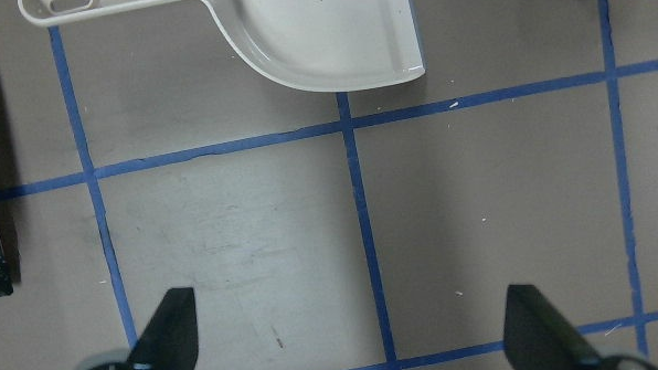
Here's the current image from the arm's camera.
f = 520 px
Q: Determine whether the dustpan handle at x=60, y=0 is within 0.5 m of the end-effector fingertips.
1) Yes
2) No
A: 1
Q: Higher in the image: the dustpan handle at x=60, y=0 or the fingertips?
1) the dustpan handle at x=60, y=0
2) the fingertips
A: 1
